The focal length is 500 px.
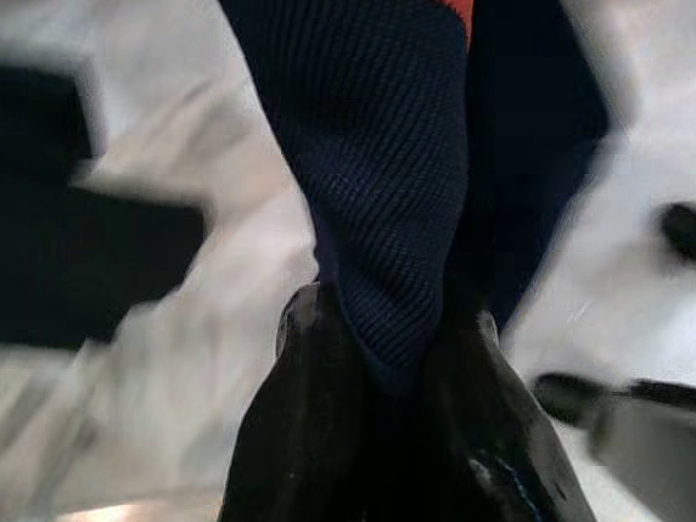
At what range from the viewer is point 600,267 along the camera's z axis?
685 millimetres

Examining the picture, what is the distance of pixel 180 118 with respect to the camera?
3.103ft

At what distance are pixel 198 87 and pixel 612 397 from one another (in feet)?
2.836

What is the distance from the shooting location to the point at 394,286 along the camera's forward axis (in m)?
0.062

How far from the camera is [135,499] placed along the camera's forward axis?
2.821ft

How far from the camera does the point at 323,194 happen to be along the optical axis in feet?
0.205

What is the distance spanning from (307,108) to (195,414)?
89.4cm

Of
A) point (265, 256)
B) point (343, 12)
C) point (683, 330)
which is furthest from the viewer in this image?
point (265, 256)

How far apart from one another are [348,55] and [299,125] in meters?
0.011

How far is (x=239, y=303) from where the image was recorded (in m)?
0.872

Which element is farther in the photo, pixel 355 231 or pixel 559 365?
pixel 559 365

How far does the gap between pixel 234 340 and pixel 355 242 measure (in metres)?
0.840

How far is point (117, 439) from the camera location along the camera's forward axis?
88.3cm

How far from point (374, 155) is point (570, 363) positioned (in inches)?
27.88

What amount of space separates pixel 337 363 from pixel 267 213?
834 mm

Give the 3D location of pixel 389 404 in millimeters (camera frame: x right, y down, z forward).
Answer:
(6, 19, 65)

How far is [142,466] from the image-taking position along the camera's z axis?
86.8cm

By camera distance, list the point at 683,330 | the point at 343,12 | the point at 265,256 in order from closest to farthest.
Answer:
the point at 343,12 < the point at 683,330 < the point at 265,256

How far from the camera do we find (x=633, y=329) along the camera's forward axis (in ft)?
2.182

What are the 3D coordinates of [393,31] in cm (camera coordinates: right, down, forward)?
(0.5, -2.5, 5.5)

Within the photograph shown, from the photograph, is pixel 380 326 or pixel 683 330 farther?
pixel 683 330

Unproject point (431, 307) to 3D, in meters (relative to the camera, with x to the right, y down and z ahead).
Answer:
(0.011, 0.006, 0.065)
